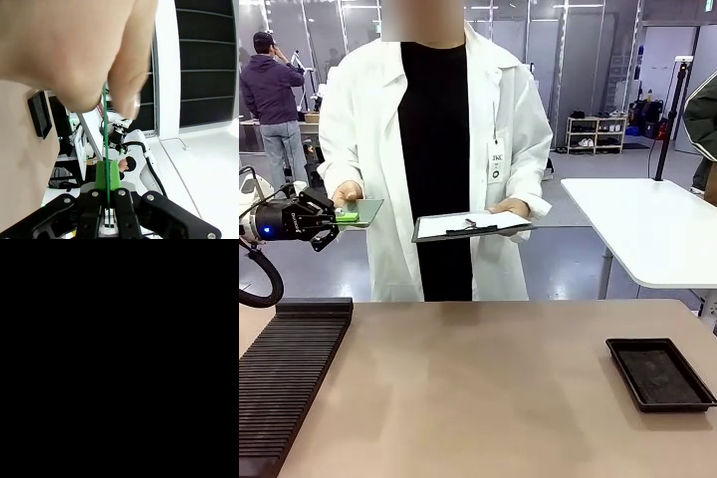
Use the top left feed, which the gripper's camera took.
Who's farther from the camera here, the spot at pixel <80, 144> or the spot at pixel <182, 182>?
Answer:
The spot at pixel <182, 182> lies farther out.
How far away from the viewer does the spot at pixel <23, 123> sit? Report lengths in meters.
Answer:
Roughly 0.6 meters.
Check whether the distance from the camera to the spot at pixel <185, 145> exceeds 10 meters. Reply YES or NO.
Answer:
NO
